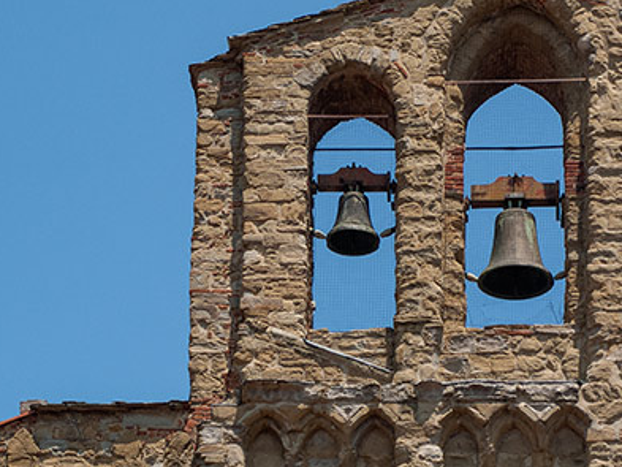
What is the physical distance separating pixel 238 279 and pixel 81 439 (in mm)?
1834

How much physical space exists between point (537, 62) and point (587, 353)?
3.00m

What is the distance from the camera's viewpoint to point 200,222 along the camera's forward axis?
23.4 metres

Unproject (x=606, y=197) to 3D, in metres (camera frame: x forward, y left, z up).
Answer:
(23.11, -2.45, 0.30)

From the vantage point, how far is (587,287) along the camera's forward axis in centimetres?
2282

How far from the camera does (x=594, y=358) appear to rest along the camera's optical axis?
22486 mm

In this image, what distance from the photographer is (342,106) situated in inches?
961

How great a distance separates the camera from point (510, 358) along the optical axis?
74.3 ft

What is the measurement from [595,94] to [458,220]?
1.59 meters

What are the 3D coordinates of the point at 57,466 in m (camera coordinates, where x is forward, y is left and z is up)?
(22.82, 2.05, -1.89)

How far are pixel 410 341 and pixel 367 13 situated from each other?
309cm

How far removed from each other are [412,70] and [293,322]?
249cm

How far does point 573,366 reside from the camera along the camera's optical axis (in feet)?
74.1

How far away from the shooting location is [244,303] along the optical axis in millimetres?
22972

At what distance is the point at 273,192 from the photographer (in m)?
23.4

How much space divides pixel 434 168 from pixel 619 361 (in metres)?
2.36

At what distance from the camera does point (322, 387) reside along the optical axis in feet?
74.0

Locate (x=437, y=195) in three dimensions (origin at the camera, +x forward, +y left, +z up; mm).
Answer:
(23307, -1053, 316)
